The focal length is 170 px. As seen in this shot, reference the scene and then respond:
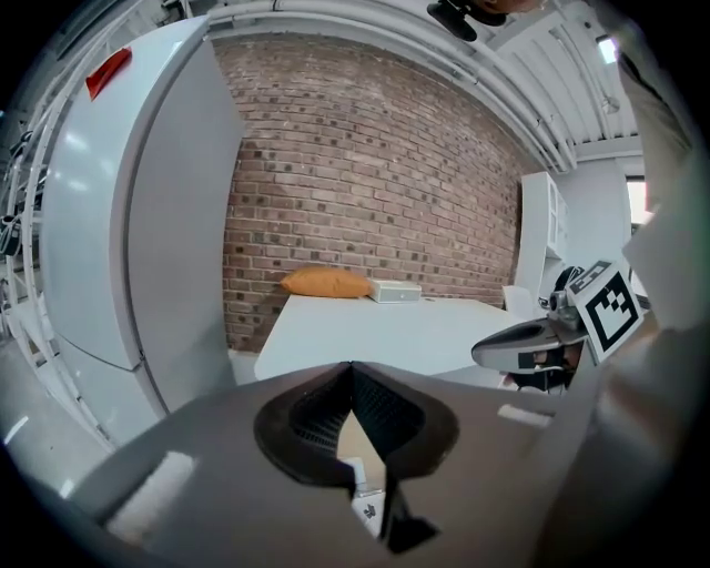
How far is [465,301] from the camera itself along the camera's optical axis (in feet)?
3.341

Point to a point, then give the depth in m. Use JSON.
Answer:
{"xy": [351, 365], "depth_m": 0.101}

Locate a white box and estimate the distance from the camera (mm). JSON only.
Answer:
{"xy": [394, 292], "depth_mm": 745}

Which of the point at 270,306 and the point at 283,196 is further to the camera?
the point at 270,306

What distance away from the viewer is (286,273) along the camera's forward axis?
78.0 cm

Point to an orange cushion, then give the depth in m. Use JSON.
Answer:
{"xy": [325, 282], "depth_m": 0.669}

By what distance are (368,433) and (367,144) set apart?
1.058m

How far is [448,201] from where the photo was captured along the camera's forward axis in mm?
919

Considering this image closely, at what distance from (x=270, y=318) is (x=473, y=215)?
146.0 cm

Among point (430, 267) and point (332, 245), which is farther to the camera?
point (430, 267)

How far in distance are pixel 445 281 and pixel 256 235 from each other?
1.136 m

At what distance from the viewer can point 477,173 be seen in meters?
0.941

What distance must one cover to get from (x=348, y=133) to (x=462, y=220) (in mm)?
882

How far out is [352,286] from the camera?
0.689 meters

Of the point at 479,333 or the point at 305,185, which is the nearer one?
the point at 479,333

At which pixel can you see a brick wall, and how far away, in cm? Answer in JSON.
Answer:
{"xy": [365, 166], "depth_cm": 76.2}

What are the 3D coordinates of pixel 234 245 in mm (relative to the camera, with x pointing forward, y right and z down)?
(690, -558, -176)

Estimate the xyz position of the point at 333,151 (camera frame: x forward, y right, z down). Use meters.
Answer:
(0.707, -0.094, -0.658)

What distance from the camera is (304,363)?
282mm

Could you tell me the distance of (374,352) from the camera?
13.80 inches

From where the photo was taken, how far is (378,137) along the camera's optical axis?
2.426 ft
